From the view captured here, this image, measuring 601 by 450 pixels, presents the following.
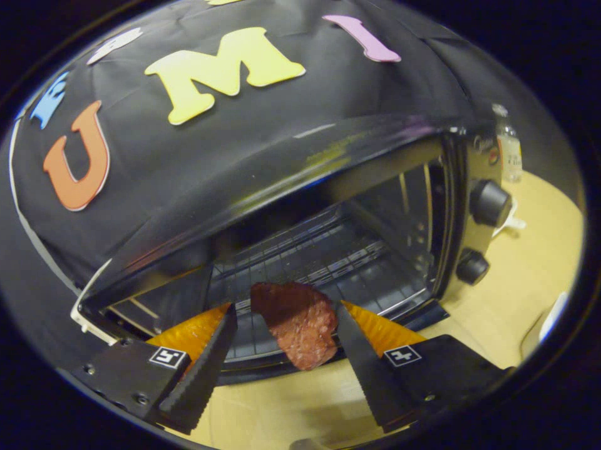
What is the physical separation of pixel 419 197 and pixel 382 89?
1.767 feet

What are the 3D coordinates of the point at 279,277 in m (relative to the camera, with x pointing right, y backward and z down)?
(-0.024, -0.233, 0.073)

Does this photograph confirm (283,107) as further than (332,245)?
Yes

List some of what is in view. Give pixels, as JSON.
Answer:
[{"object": "label", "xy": [508, 147]}, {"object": "wire rack", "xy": [312, 250]}]

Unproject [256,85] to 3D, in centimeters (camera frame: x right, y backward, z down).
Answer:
(-9.6, -35.9, -38.4)

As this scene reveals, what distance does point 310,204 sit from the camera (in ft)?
0.255

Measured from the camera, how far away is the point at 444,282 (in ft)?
0.436

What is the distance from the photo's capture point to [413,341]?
7.9 centimetres

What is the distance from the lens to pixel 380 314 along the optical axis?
0.490 ft

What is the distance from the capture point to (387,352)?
6.9 centimetres

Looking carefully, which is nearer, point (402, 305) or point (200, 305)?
point (402, 305)

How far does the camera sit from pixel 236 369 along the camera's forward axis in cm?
13.9

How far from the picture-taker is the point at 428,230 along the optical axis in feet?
0.421

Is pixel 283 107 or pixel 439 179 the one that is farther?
pixel 283 107

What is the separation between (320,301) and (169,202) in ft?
1.415

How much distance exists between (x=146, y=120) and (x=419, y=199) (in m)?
0.564

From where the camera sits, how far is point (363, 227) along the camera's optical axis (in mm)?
254

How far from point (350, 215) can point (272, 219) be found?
226 mm
